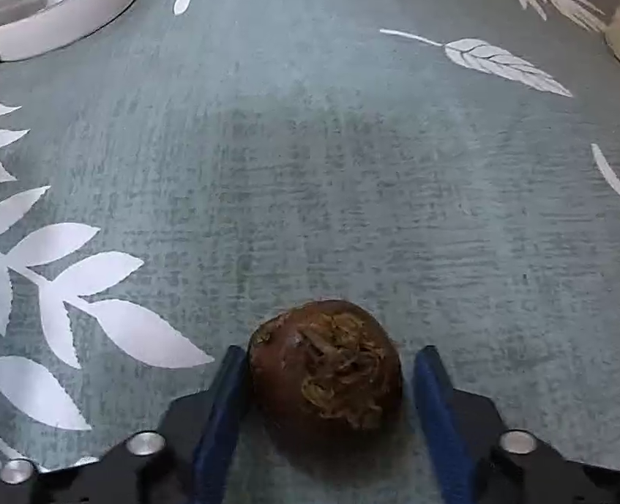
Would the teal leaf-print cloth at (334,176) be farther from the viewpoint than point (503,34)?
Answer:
no
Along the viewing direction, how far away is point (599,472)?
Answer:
2.7 inches
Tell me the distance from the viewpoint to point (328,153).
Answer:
6.9 inches
